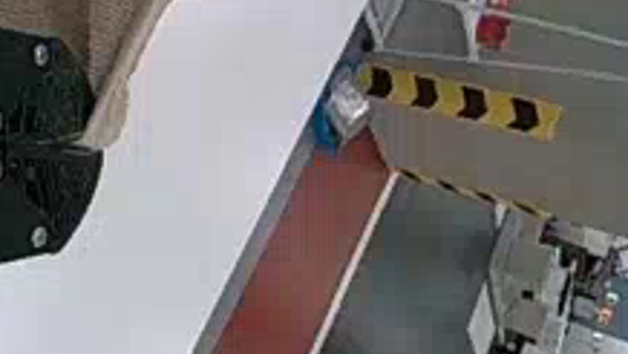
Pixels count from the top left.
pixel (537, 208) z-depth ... 2.78 m
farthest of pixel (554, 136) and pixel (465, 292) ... pixel (465, 292)
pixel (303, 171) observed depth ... 2.45 m
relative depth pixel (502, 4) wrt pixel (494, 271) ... -4.67 m
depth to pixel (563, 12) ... 2.35 m
